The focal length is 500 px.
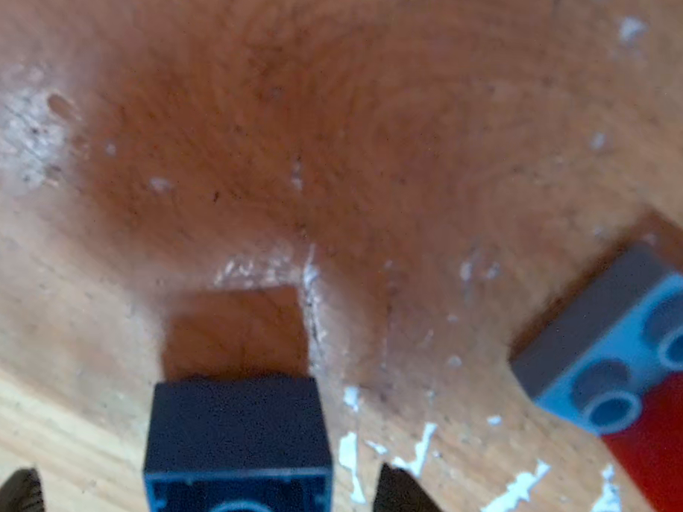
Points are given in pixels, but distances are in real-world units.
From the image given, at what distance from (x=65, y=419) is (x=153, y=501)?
0.106 ft

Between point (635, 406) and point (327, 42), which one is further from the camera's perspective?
point (635, 406)

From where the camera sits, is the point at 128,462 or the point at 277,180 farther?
the point at 128,462

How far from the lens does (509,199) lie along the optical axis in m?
0.10

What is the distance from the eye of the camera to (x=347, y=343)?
0.10m

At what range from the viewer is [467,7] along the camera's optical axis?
7.7 cm

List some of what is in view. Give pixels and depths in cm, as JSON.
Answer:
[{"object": "dark blue lego brick", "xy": [235, 449], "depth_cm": 8.7}]

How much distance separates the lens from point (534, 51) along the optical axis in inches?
3.25

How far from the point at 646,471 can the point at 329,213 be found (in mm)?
71

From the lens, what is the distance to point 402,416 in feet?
0.39

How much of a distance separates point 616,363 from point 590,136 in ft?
0.13

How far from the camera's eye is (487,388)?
0.390 ft

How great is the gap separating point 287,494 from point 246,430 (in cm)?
1.6

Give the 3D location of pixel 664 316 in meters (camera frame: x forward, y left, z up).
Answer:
(0.102, -0.051, -0.009)

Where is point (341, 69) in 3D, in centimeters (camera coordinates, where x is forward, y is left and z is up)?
(7.7, 0.0, 2.7)

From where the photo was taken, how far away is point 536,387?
110 millimetres

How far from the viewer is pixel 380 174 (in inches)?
3.44
